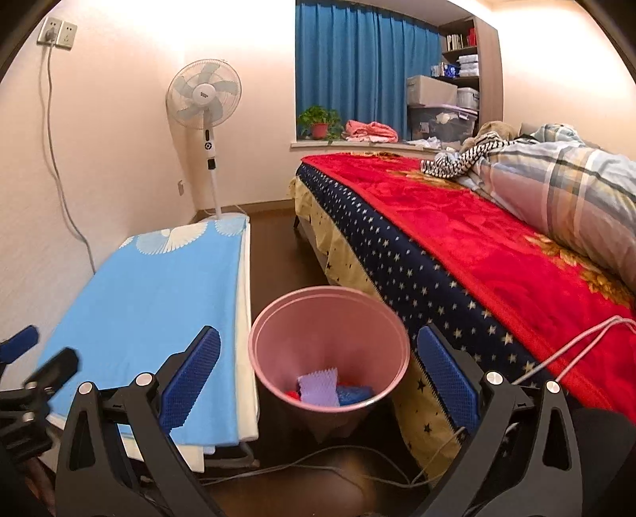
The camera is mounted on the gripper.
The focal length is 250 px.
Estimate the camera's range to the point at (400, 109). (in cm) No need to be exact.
approximately 213 centimetres
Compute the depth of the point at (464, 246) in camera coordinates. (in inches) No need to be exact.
approximately 12 inches
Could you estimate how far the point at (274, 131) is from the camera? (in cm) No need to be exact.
approximately 151 centimetres
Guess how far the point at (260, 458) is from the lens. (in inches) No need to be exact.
approximately 16 inches
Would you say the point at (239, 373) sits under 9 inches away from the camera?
no
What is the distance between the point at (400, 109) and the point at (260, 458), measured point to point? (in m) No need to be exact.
approximately 2.86 metres
